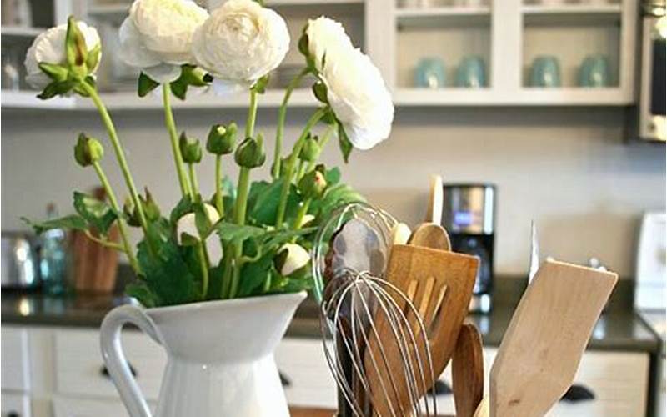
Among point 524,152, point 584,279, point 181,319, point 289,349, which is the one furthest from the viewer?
point 524,152

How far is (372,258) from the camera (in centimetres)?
66

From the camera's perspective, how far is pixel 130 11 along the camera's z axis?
0.62 metres

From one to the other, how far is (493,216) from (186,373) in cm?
159

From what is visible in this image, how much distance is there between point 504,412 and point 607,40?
1813 mm

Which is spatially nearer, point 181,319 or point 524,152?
point 181,319

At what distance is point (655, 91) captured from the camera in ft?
6.19

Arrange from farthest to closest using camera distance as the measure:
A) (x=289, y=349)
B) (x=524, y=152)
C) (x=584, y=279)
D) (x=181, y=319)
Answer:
(x=524, y=152) → (x=289, y=349) → (x=181, y=319) → (x=584, y=279)

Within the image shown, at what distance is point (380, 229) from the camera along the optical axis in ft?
2.24

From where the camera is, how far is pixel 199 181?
236 cm

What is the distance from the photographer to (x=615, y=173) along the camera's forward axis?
219 centimetres

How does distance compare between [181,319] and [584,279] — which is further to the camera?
[181,319]

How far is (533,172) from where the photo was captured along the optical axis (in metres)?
2.23

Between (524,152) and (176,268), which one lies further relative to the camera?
(524,152)

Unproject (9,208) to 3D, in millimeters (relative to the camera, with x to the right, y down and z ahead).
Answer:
(-1149, -1, 2551)

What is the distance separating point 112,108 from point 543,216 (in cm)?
138

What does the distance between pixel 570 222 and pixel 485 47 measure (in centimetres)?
60

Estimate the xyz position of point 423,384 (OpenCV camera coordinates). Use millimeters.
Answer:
(78, 152, 623)

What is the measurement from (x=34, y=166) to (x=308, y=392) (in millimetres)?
1326

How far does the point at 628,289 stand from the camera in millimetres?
2182

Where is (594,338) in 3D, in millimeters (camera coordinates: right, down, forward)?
(644, 321, 1779)

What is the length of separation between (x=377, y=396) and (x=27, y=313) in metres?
1.69

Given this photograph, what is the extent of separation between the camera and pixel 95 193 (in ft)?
8.04
